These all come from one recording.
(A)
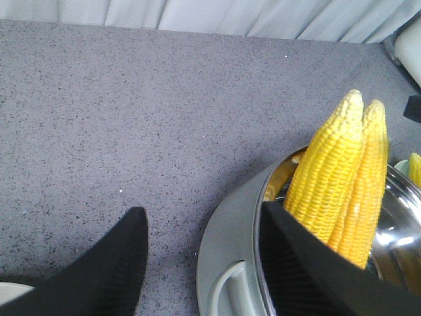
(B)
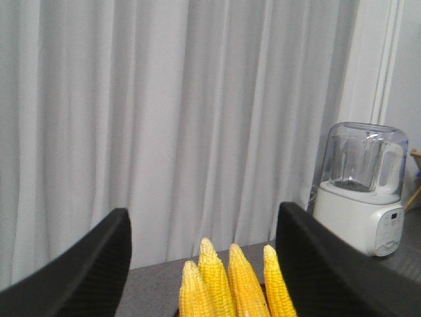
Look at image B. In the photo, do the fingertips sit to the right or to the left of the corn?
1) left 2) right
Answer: 1) left
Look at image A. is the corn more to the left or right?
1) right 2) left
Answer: 1) right
